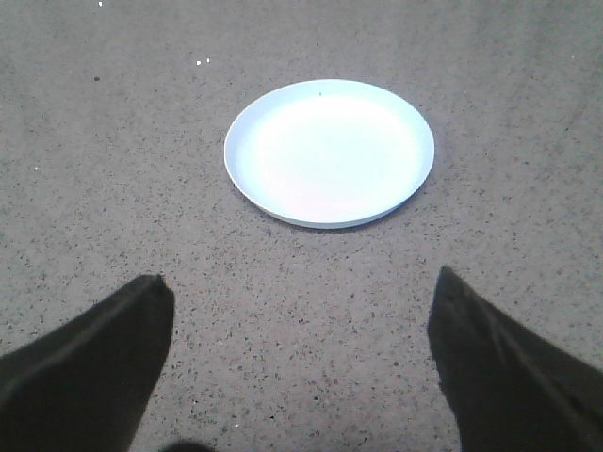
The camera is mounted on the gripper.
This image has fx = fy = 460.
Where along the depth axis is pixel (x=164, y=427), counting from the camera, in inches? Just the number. 11.0
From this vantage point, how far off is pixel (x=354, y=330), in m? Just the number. 0.314
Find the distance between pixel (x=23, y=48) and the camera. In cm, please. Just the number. 57.2
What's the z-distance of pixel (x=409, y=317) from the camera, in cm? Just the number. 31.8
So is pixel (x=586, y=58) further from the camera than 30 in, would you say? No.
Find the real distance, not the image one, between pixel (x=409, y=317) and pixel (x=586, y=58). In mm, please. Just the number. 378
